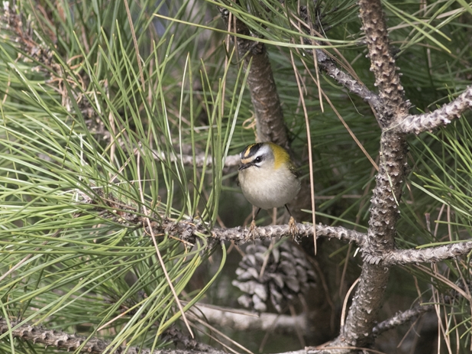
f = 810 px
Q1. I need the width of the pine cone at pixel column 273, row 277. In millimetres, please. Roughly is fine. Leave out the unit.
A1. 56

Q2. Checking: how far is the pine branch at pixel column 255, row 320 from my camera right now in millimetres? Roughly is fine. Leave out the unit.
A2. 704

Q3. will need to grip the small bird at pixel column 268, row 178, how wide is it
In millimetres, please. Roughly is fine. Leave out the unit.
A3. 45

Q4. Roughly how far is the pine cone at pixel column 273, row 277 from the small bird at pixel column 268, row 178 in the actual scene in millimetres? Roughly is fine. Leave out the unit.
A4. 85

